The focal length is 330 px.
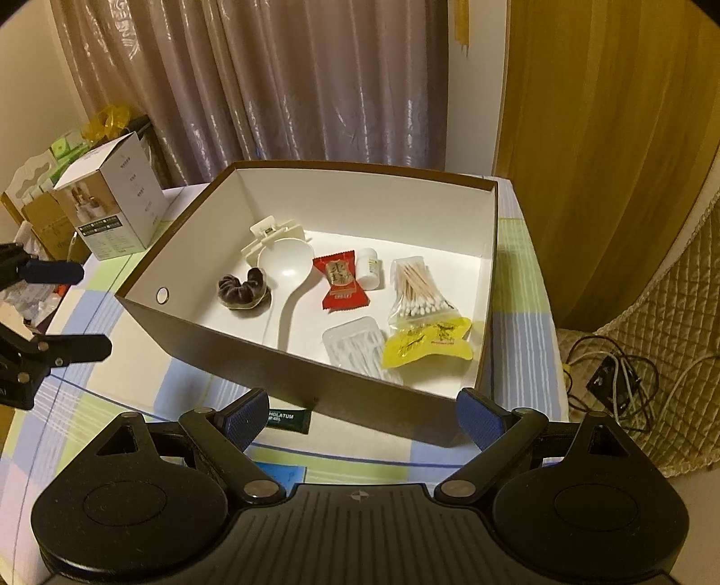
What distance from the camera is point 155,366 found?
361mm

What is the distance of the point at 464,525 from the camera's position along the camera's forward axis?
0.150ft

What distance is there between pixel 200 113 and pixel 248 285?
1.32m

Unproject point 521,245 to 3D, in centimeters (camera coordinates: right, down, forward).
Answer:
(22.0, -8.8, 41.5)

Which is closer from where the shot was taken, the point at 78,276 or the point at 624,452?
the point at 624,452

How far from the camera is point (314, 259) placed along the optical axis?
390 millimetres

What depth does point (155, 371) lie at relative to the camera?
357mm

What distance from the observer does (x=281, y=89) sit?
1138 mm

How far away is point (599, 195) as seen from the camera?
0.49 metres

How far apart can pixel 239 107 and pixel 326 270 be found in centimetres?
123.7

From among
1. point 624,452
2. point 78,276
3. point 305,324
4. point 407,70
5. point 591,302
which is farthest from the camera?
point 407,70

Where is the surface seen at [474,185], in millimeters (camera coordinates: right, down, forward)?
(122, -133, 325)

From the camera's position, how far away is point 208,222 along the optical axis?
39.0cm

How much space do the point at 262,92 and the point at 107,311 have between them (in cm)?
118.2

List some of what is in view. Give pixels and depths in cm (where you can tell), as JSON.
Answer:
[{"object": "red sachet", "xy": [344, 281], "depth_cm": 37.2}, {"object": "purple scrunchie", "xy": [245, 290], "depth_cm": 37.1}, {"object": "charger cable", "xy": [617, 378]}, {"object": "clear case", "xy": [356, 344]}, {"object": "white carton", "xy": [113, 203], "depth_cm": 40.8}, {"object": "yellow packet", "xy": [428, 340], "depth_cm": 29.9}]

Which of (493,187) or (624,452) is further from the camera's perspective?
(493,187)

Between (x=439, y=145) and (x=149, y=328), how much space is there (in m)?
1.37

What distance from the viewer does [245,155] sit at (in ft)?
4.49
